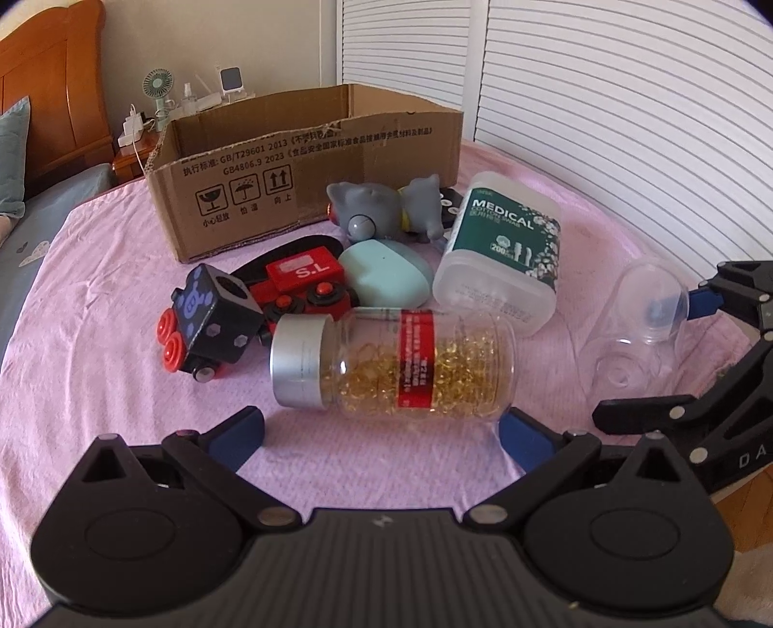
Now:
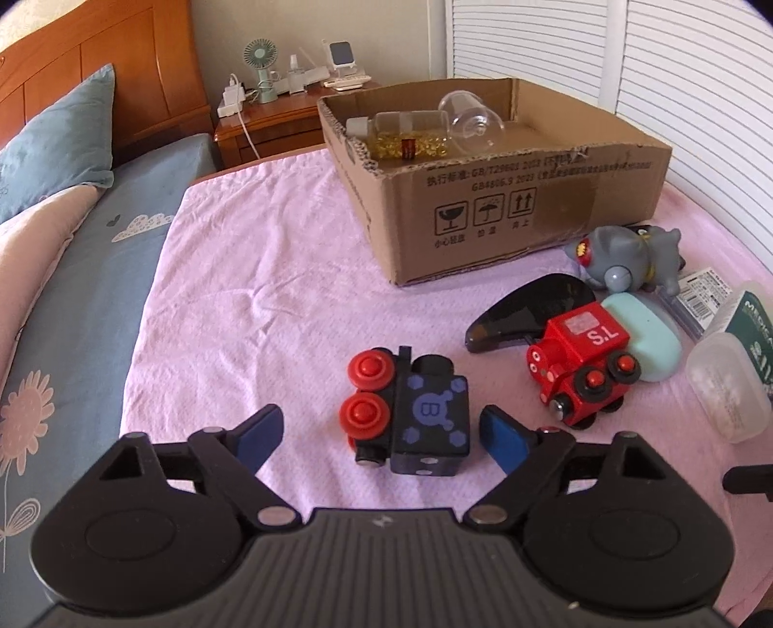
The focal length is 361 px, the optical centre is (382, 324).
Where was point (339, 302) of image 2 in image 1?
[141, 281]
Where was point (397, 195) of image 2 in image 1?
[162, 186]
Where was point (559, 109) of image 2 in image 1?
[380, 103]
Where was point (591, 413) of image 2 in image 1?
hidden
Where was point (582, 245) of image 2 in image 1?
[330, 205]
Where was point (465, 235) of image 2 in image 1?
[229, 213]
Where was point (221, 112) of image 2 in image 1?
[121, 142]
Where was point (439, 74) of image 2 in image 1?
hidden
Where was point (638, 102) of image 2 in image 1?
[498, 93]
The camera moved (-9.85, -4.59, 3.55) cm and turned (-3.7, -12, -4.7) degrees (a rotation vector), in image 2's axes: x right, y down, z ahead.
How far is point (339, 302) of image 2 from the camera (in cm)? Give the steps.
Same point in image 1: (141, 281)
Lens distortion: too large to triangulate
Estimated depth: about 21.5 cm
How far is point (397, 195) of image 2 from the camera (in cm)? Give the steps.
Same point in image 1: (162, 186)
Lens distortion: too large to triangulate
Estimated depth: about 16.9 cm
